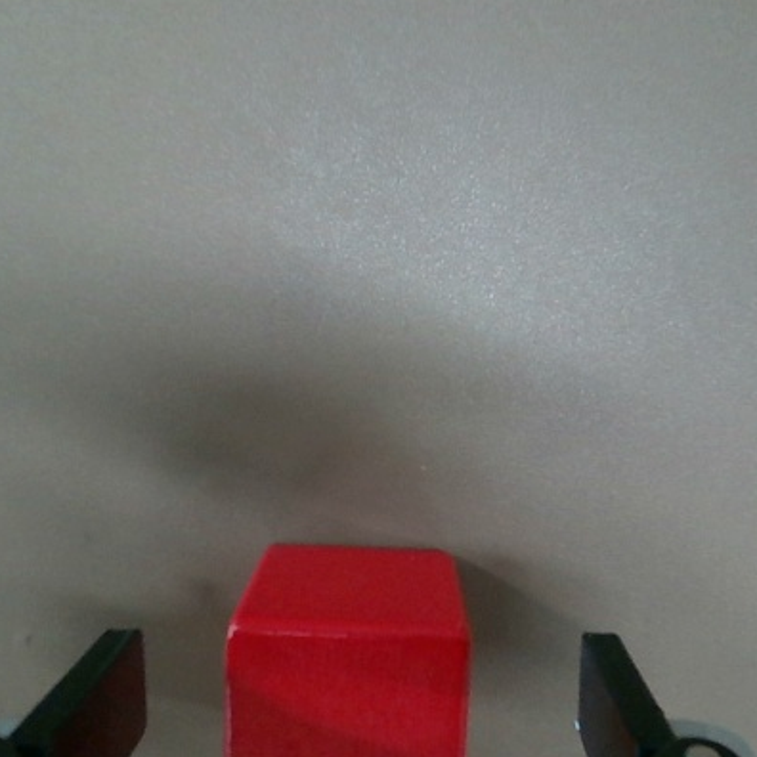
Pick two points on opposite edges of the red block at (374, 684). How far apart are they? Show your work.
Actual size ≈ 4.7 cm
Edge pixels: (228, 681), (467, 686)
Apparent size = sqrt((467 - 228)^2 + (686 - 681)^2) = 239 px
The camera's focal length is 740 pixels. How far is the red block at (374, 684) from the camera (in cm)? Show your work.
Distance from the camera = focal length * actual size / apparent size = 740 * 4.7 / 239 = 14.6 cm
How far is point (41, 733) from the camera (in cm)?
11.4
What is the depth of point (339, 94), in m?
0.18
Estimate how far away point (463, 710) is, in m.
0.15
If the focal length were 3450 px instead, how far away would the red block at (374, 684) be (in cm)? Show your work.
Distance from the camera = focal length * actual size / apparent size = 3450 * 4.7 / 239 = 67.8 cm
